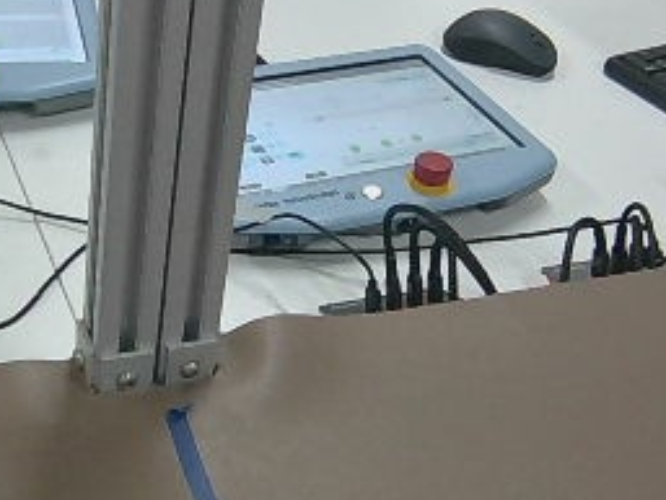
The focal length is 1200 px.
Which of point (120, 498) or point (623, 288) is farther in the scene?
point (623, 288)

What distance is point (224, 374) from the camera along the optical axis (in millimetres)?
600

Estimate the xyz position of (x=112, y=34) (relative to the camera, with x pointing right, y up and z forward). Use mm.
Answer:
(-87, 85, 467)

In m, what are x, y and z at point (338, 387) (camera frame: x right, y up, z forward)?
(0.002, -0.069, 0.609)

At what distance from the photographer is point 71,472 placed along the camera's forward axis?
53.4cm

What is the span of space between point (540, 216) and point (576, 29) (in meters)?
0.36

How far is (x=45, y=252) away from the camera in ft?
2.73

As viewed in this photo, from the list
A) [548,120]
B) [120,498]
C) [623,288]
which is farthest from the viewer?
[548,120]

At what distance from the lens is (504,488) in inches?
22.59

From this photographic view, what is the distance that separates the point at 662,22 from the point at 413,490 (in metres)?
0.87

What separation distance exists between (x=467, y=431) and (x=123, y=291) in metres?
0.18

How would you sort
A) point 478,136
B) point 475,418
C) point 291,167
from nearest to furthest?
point 475,418 → point 291,167 → point 478,136

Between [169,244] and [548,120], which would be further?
[548,120]

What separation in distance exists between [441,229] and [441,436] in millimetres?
157

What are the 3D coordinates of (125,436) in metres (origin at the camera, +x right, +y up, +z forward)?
(-0.097, -0.087, 0.557)

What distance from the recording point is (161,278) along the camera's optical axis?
54.8 centimetres

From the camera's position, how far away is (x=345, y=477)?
56.2 cm

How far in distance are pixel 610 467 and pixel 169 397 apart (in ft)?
0.71

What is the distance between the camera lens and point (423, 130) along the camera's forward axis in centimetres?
98.5

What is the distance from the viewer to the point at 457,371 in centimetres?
63.6

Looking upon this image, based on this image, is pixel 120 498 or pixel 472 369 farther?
pixel 472 369

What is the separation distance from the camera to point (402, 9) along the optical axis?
123.8cm

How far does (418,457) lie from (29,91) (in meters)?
0.51
